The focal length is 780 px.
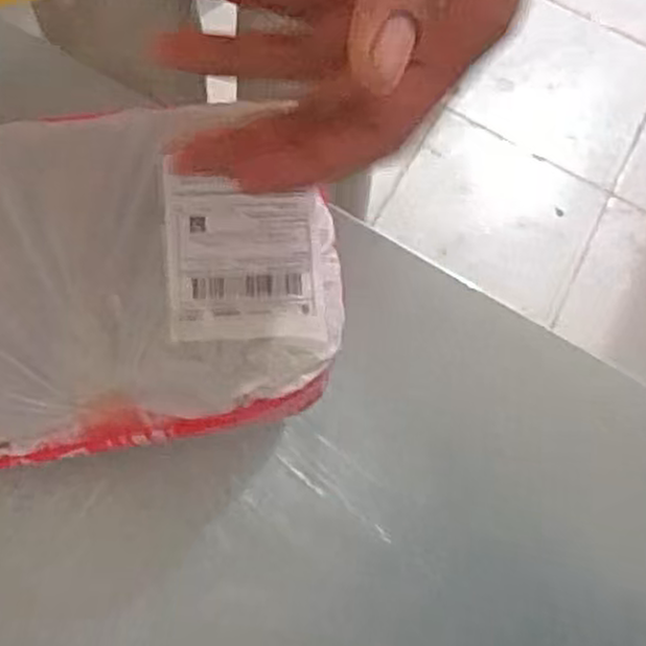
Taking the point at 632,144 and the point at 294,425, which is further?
the point at 632,144

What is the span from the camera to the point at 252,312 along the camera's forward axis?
0.28 metres

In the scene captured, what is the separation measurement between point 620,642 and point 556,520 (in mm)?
47

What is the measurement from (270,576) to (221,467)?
0.05 meters

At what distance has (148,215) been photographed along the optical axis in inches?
11.02

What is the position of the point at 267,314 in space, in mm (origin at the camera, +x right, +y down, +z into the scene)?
(-21, -5, 276)

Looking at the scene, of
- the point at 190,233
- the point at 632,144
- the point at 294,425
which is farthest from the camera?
the point at 632,144

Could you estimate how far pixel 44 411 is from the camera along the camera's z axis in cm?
27.6

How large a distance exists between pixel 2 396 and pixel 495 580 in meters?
0.21

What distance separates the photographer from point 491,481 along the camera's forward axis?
14.25 inches

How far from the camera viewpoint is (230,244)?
27.5 centimetres

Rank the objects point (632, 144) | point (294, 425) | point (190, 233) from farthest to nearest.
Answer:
point (632, 144), point (294, 425), point (190, 233)

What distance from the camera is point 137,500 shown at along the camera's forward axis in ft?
1.11

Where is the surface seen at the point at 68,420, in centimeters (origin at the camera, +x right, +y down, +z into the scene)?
(-9.2, 3.3, 28.0)

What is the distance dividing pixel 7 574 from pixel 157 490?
0.216ft

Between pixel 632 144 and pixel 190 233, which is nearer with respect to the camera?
pixel 190 233

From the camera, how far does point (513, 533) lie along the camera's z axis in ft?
1.17

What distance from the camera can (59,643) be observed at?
32.2cm

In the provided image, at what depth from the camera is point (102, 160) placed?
282 millimetres

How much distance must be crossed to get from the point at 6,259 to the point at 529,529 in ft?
0.79

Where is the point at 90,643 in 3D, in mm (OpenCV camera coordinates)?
(-93, 122, 324)

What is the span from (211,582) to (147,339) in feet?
0.38
